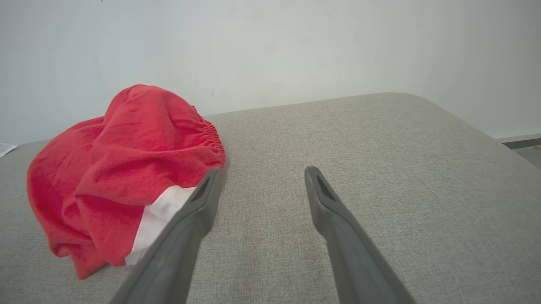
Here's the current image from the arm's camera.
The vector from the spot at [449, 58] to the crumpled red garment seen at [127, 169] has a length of 0.74 m.
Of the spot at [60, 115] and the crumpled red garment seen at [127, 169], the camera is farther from the spot at [60, 115].
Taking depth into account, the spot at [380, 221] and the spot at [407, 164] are 0.10 m apart.
